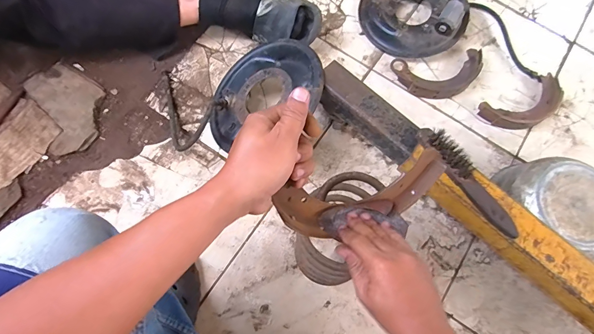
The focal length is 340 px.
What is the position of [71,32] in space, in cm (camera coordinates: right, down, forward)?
(-48.7, -29.0, 74.4)

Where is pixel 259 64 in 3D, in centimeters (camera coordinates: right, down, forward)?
(-8.7, -23.8, 79.5)

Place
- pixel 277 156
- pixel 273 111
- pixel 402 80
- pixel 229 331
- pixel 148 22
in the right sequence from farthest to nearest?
pixel 402 80 → pixel 148 22 → pixel 229 331 → pixel 273 111 → pixel 277 156

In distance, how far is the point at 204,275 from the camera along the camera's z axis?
69.7 cm

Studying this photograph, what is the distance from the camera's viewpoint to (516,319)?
28.04 inches

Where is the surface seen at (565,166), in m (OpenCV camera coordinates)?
(0.525, 0.000, 0.673)

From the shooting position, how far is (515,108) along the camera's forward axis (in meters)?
0.840

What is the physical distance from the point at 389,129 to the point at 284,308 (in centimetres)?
40.6

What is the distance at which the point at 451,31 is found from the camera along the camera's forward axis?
846 mm

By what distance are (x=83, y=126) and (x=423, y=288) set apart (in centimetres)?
77.4

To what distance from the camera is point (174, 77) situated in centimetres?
83.5

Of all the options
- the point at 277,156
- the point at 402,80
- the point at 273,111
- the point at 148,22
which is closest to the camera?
the point at 277,156

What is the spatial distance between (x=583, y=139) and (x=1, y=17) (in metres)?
1.296

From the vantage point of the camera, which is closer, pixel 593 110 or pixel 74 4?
pixel 74 4

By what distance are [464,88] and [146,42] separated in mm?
767

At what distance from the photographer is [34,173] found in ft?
2.426

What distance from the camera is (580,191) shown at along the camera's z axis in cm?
66.6

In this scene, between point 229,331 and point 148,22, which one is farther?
point 148,22

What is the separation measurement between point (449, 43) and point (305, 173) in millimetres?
723

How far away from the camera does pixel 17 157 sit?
734 mm

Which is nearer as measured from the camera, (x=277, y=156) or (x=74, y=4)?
(x=277, y=156)

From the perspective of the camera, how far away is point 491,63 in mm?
881

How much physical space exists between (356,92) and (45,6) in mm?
635
